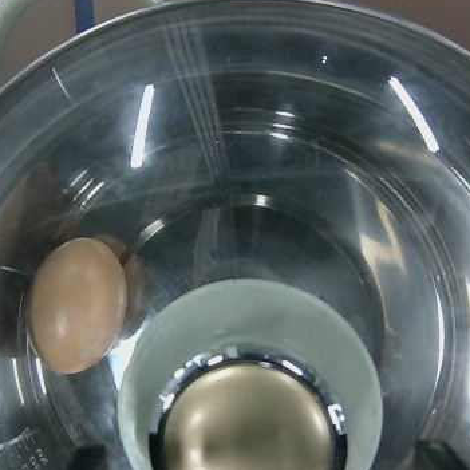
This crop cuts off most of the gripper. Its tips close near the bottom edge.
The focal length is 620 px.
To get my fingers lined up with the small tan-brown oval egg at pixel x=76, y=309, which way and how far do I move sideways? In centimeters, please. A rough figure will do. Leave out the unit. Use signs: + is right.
-7
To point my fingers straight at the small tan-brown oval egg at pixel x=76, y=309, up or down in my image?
up
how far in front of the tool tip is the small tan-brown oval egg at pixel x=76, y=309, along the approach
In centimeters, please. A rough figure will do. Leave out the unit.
10
